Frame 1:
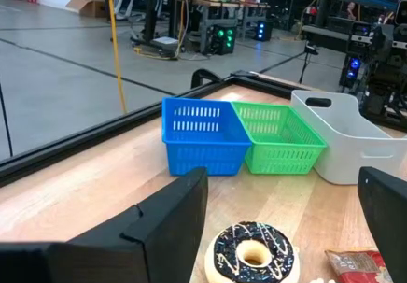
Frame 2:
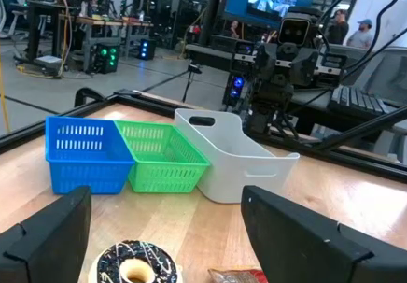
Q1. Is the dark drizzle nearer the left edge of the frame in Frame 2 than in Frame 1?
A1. Yes.

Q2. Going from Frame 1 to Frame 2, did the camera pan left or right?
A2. Right.

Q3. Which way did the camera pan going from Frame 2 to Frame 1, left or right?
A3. Left.

